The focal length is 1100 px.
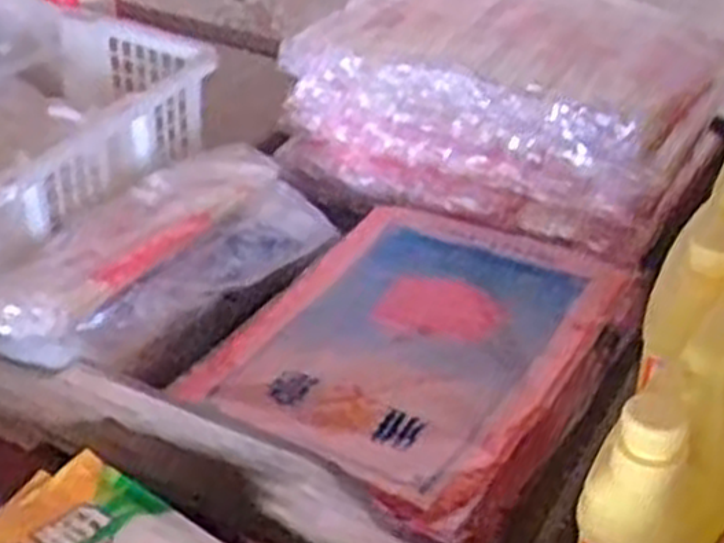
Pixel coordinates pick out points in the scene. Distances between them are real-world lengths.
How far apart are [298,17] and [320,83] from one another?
3.001 ft

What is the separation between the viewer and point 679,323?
0.59m

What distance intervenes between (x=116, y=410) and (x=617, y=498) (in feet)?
1.15

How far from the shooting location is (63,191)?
810mm

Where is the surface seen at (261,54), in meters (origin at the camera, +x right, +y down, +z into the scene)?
(-0.105, -0.228, 1.149)

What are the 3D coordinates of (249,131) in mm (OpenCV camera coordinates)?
(-130, -162, 1265)

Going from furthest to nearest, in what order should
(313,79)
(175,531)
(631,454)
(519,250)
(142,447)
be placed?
(313,79) > (519,250) > (142,447) > (175,531) > (631,454)

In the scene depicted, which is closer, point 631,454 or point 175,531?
point 631,454

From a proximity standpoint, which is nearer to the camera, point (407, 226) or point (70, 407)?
point (70, 407)

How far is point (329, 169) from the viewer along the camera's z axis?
92.9cm

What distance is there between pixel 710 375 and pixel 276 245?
1.310ft

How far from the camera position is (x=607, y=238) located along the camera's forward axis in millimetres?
810

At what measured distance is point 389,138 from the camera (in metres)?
0.90

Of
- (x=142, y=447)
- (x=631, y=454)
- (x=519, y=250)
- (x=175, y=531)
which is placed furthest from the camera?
(x=519, y=250)

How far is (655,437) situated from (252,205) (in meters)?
0.45

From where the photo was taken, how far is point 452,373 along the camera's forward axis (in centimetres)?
72.3

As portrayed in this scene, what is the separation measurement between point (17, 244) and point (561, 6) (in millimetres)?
458

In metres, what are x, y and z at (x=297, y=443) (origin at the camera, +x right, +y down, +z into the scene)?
(-0.038, 0.101, 0.652)

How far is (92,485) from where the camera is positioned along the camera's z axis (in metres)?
0.66

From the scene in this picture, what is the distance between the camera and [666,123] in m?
0.81

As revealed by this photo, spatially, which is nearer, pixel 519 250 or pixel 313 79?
pixel 519 250

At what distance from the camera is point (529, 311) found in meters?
0.77

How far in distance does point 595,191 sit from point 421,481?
0.939ft
